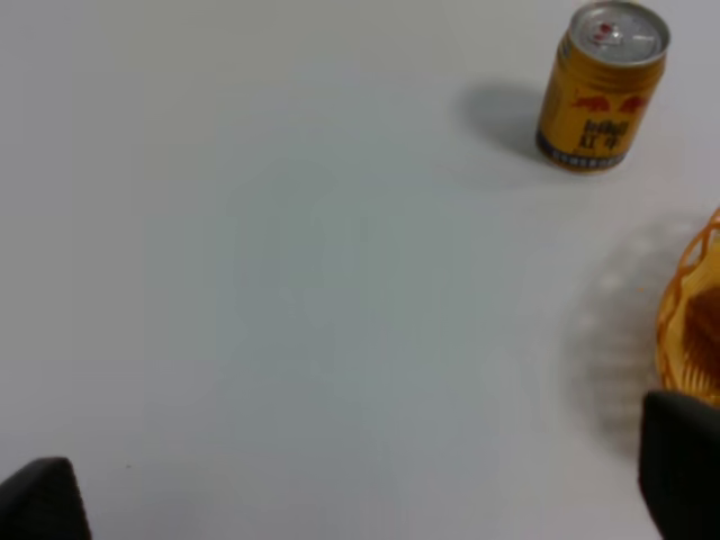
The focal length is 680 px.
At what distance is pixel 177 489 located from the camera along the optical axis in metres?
0.324

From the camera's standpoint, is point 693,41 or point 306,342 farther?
point 693,41

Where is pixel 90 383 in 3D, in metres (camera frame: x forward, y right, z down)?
(0.358, -0.139, 0.061)

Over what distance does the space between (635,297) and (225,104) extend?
30.1cm

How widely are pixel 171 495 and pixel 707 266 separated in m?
0.297

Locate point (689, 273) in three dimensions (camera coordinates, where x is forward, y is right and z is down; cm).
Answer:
(36.8, 17.6, 0.5)

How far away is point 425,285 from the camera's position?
39.2 cm

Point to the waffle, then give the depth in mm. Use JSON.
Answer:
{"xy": [708, 329], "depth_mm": 353}

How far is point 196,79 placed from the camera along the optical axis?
0.507 meters

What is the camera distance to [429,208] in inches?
16.83

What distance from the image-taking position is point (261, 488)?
0.323 metres

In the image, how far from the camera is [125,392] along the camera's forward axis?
1.164 feet

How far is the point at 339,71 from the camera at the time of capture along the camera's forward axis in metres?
0.512

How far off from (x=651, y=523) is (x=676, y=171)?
23.5cm

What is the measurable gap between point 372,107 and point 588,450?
0.273 metres

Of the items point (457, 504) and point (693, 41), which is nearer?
point (457, 504)

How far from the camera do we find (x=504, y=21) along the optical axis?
548mm
